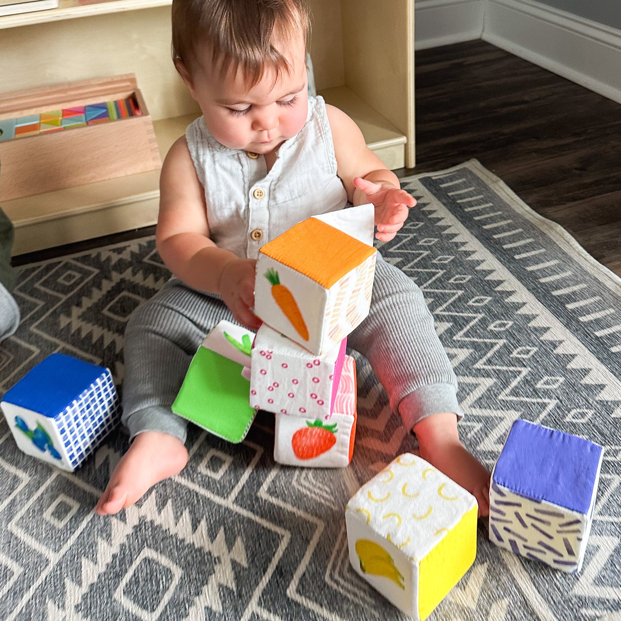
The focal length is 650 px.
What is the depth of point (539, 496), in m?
0.653
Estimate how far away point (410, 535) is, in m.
0.639
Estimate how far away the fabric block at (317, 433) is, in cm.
79.7
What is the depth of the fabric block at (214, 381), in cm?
83.7
